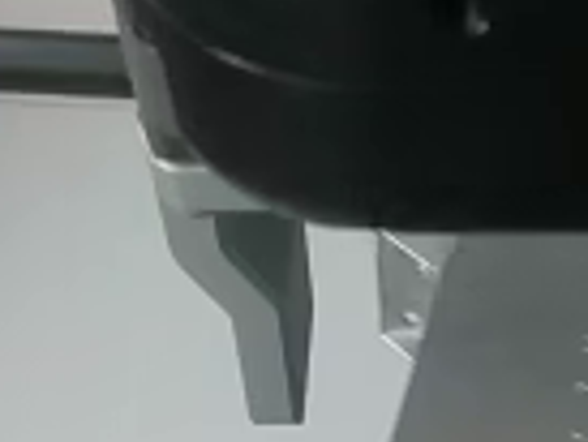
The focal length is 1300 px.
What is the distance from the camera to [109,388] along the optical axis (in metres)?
1.47

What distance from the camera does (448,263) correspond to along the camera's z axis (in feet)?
1.31

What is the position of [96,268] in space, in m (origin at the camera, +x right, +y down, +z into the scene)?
(-0.246, 0.061, 1.676)

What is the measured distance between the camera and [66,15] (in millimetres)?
1901

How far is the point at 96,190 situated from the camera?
5.994 ft

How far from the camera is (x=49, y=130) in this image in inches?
77.78

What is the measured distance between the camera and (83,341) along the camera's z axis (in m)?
1.55

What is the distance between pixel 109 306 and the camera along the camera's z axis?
1603 mm

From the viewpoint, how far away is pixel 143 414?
1432 millimetres

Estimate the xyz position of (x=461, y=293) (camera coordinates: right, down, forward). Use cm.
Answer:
(5.0, 2.1, 38.4)

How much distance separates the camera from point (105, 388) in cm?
147.4

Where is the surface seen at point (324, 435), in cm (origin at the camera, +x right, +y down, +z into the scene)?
(3.1, 22.9, 138.6)
